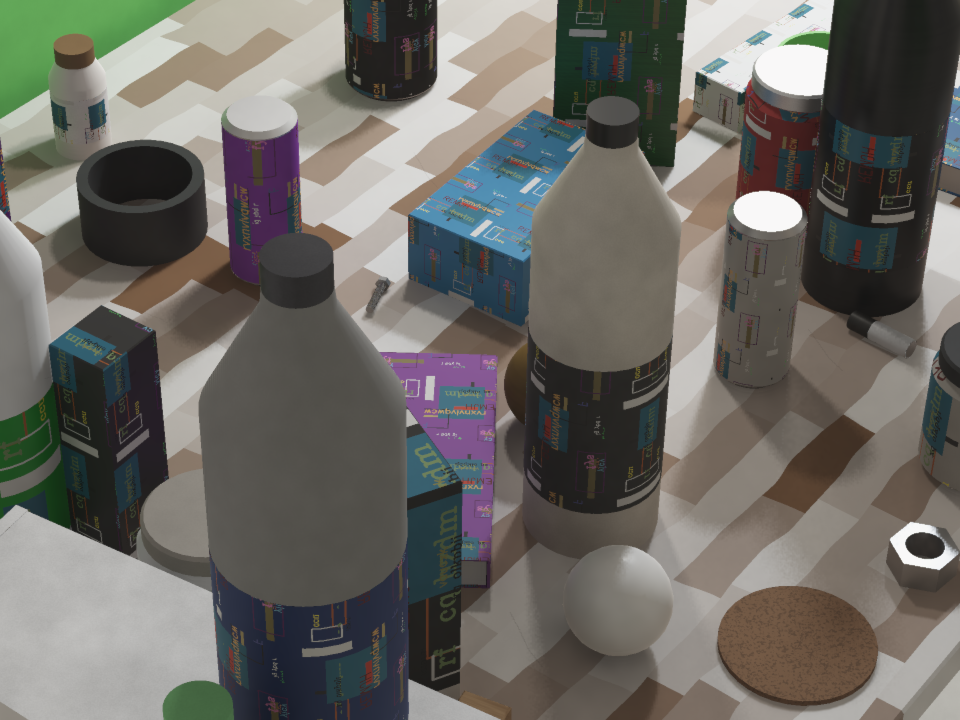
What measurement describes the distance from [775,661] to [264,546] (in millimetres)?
534

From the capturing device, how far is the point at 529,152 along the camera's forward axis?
5.924ft

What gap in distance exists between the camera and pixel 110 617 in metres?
1.266

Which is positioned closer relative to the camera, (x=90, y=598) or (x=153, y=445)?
(x=90, y=598)

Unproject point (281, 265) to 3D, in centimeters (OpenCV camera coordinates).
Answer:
(-8.0, -3.8, 98.6)

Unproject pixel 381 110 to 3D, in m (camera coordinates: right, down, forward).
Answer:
(-0.078, -0.198, 1.950)

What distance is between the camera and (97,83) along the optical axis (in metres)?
1.858

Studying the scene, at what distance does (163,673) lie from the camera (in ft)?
4.057

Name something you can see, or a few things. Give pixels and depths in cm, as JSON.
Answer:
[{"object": "coaster", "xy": [797, 645], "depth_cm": 149.7}]

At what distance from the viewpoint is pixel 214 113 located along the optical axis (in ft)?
6.378

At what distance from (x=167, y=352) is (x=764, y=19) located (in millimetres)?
641

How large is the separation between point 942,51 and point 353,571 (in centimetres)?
73.5

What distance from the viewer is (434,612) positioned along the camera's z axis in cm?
139.8

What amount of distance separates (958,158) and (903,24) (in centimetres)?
28.2

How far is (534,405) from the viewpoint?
1.508m

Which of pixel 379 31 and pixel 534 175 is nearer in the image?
pixel 534 175

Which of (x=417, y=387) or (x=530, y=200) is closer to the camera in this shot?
(x=417, y=387)

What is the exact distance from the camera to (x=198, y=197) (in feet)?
5.861
